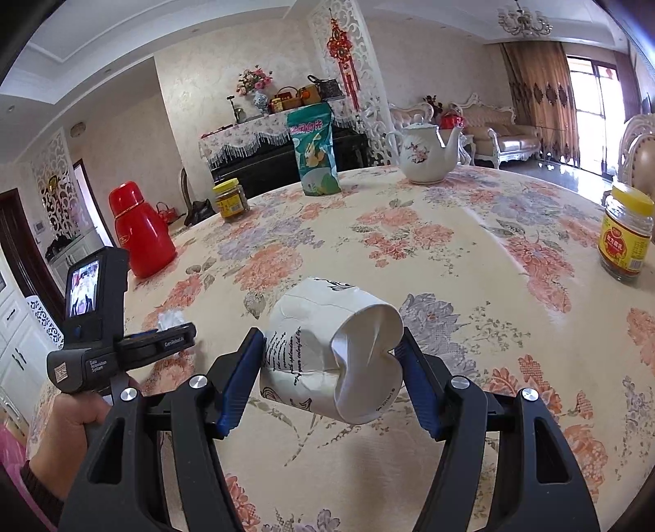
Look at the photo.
In this picture, how far from the camera is the crushed white paper cup? Report lengths in inches. Just the number. It may not be in the frame, in which case answer None.
=> 3.3
